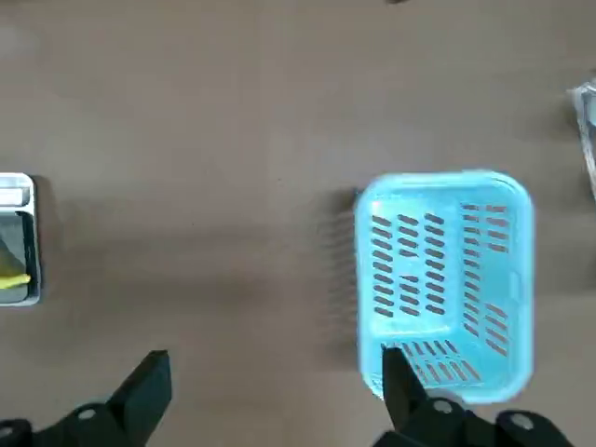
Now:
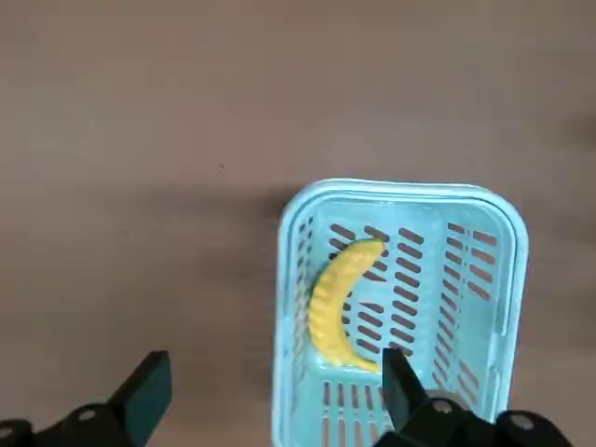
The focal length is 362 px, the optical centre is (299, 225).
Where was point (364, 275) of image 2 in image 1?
[401, 253]
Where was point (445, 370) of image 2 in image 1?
[476, 318]
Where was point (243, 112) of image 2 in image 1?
[293, 134]
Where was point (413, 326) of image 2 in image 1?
[442, 290]
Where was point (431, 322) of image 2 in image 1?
[457, 285]
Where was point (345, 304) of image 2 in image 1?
[389, 279]
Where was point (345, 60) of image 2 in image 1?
[370, 89]
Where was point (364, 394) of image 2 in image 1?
[414, 348]
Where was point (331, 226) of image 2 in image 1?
[372, 217]
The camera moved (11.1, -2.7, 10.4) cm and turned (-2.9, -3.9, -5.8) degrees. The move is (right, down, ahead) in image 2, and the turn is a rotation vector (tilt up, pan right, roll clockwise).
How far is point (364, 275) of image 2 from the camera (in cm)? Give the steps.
Same point in image 1: (401, 253)
Lens distortion: small
Corrected for the turn = (401, 253) rotated by (2.9, 3.9, 5.8) degrees = (425, 247)
Disparity in x = 425 - 364 = 61 px
Pixels from centre = 425 - 299 = 126 px
Depth = (focal length · move right - pixels from centre · move ahead) / disparity = (362 · 11.1 - 126 · 10.4) / 61 = (4018.2 - 1310.4) / 61 = 2707.8 / 61 = 44.4 cm
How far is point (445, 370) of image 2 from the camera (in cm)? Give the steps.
Same point in image 1: (476, 318)
Lens distortion: small
Corrected for the turn = (476, 318) rotated by (2.9, 3.9, 5.8) degrees = (495, 321)
Disparity in x = 495 - 445 = 50 px
Pixels from centre = 495 - 299 = 196 px
Depth = (focal length · move right - pixels from centre · move ahead) / disparity = (362 · 11.1 - 196 · 10.4) / 50 = (4018.2 - 2038.4) / 50 = 1979.8 / 50 = 39.6 cm
